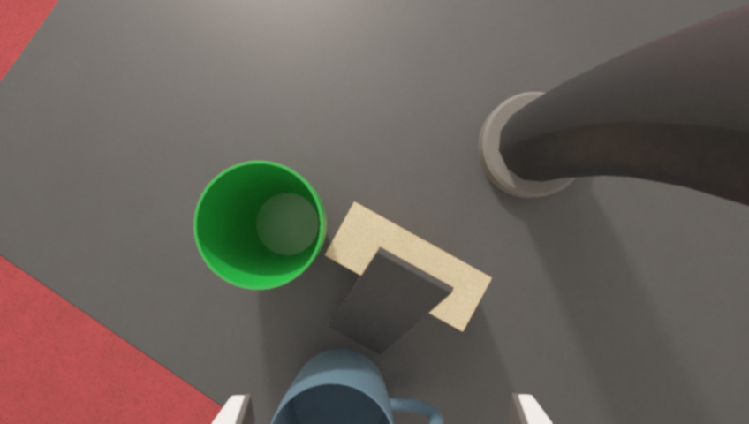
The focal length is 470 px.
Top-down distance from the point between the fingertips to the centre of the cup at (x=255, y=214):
0.092 m
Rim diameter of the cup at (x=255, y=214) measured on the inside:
0.079 m
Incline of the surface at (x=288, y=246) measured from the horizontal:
0°
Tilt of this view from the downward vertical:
1°
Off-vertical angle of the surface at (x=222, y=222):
5°
